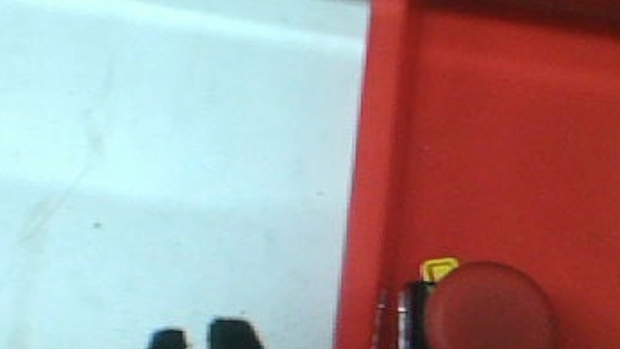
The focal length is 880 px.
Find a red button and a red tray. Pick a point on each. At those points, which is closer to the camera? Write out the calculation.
Red button: pixel (490, 330), depth ≈ 25.8 cm
Red tray: pixel (565, 133), depth ≈ 34.9 cm
Comparison: 25.8 < 34.9
Closer to the camera: red button
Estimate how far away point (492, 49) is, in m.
0.357
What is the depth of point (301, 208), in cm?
34.5
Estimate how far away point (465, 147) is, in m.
0.348
